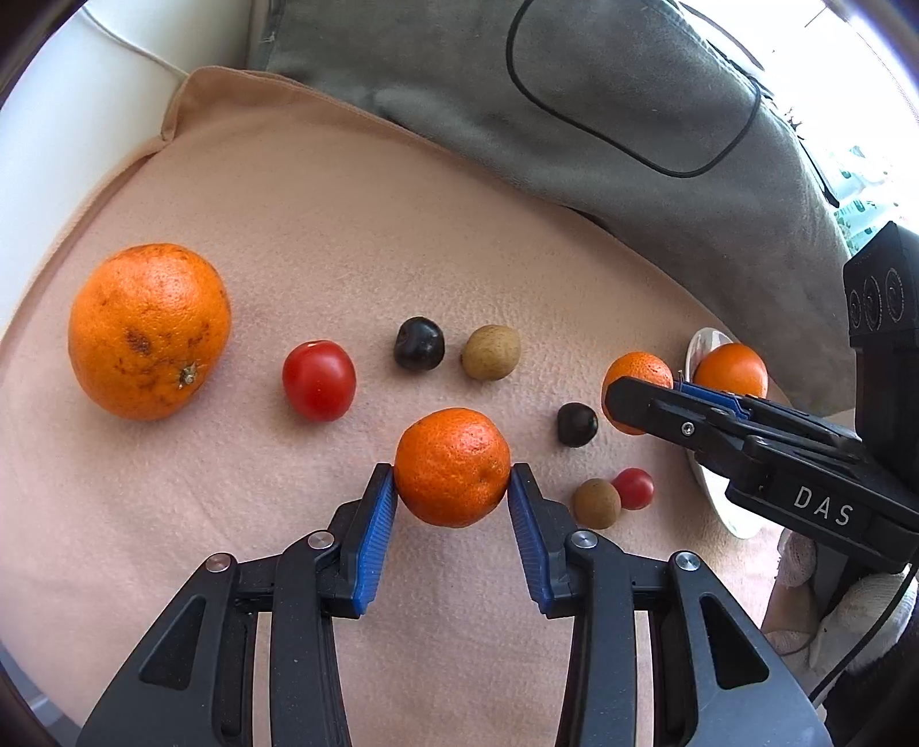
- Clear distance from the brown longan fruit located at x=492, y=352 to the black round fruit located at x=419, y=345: 1 centimeter
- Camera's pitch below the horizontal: 60 degrees
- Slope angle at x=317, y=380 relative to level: 23 degrees
